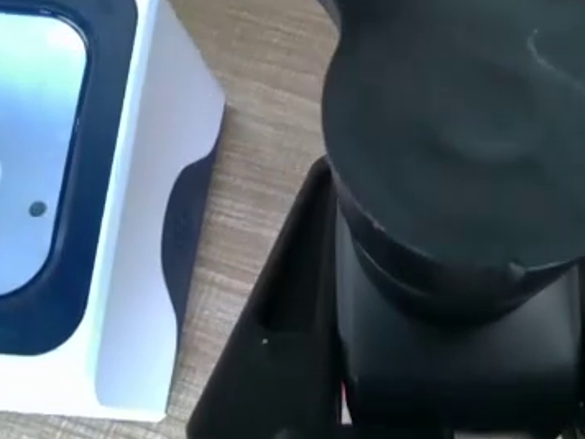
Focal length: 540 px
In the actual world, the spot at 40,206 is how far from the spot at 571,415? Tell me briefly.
roughly 4.5 inches
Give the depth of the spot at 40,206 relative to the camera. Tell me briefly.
I'd say 5.0 inches.
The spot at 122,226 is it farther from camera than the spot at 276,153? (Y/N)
N.
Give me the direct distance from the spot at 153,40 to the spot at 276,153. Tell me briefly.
Just about 2.7 inches.
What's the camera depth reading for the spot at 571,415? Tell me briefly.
3.0 inches, roughly.
